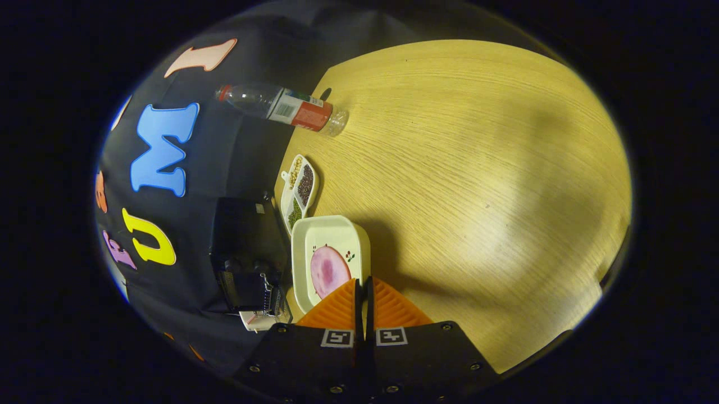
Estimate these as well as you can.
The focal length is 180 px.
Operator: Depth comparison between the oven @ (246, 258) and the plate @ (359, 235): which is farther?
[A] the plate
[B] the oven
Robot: B
